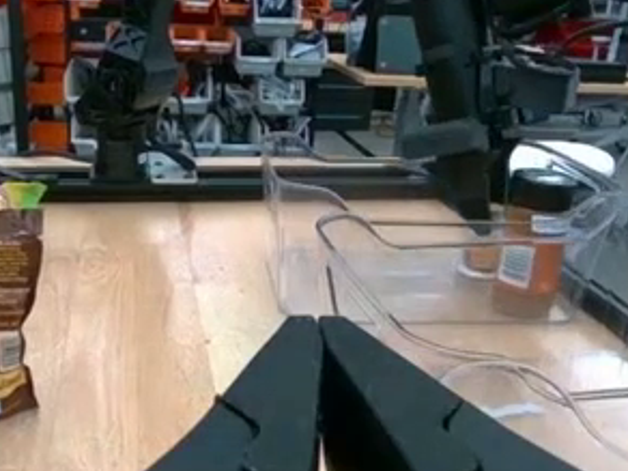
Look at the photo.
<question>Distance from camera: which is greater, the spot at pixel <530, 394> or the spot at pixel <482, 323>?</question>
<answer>the spot at pixel <482, 323></answer>
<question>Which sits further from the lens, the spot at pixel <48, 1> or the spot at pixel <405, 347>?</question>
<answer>the spot at pixel <48, 1></answer>
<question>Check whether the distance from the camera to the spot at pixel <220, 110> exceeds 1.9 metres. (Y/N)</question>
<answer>Y</answer>
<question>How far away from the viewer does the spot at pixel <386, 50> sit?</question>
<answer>around 2.346 metres</answer>
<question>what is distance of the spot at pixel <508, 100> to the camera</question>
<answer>around 0.547 metres</answer>
